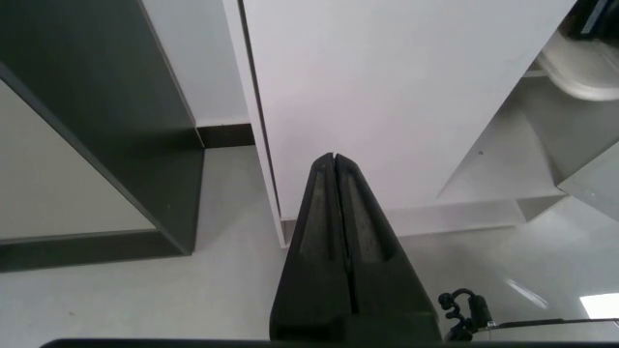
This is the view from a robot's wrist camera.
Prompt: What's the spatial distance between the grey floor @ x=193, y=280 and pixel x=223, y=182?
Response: Roughly 8.0 inches

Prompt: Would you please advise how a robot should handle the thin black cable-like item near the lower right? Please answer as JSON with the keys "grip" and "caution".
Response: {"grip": "hold it gently without pinching hard", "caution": "avoid pulling or bending it sharply"}

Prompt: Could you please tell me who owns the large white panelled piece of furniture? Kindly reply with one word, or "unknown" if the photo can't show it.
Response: Unknown

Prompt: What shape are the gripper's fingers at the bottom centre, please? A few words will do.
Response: Long and tapered, like wedges

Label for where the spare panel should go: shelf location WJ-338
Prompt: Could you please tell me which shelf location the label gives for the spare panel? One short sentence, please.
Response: The spare panel should go to shelf location WJ-338.

